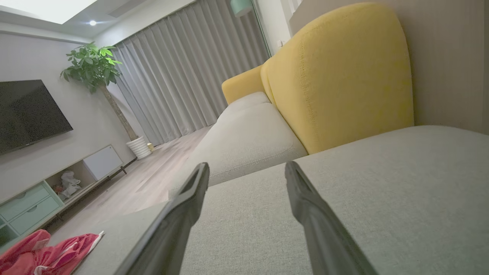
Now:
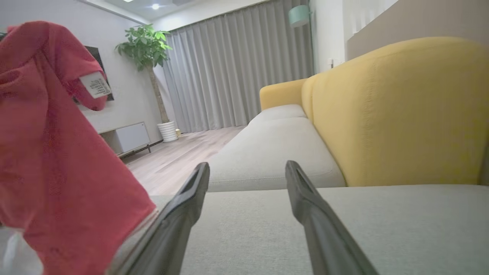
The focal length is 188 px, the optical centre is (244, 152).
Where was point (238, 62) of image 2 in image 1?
[194, 61]
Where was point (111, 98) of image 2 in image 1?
[70, 128]
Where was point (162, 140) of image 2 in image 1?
[136, 158]
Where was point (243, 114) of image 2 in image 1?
[212, 112]
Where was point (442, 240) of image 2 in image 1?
[373, 178]
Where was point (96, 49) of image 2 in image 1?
[39, 80]
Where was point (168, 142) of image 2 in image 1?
[143, 158]
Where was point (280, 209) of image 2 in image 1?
[245, 189]
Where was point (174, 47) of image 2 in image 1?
[123, 61]
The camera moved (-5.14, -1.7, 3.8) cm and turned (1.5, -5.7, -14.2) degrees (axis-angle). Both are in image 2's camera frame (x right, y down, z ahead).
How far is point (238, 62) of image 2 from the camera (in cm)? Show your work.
Match in image 1: (194, 61)
Lens distortion: small
Corrected for the turn = (194, 61) rotated by (-1.5, 5.7, 14.2) degrees = (236, 61)
Shift in x = 236 − 238 = -2 px, too small to triangulate
Depth by eye ≈ 365.6 cm
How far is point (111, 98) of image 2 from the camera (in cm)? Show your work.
Match in image 1: (70, 128)
Lens distortion: too large to triangulate
Depth by eye ≈ 267.5 cm
